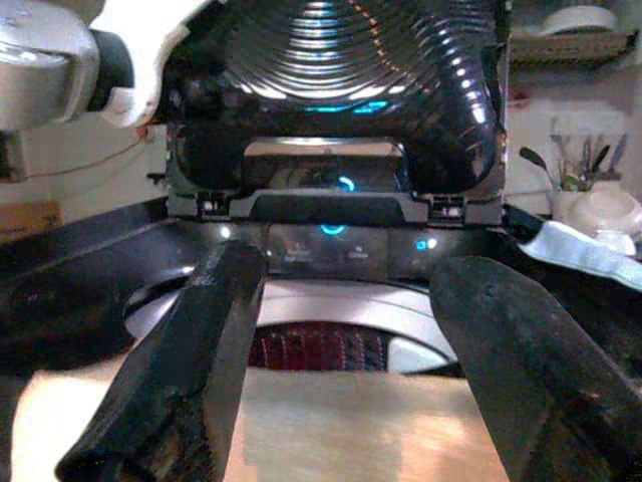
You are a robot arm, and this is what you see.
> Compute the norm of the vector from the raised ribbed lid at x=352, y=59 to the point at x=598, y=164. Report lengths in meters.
about 1.111 meters
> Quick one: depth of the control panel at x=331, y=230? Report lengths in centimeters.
about 56.3 centimeters
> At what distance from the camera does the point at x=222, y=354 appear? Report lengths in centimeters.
about 6.7 centimeters
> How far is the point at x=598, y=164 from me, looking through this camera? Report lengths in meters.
about 1.252 meters
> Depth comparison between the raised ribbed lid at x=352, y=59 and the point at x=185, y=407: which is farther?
the raised ribbed lid at x=352, y=59
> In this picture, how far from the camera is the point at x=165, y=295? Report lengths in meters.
about 0.500 meters
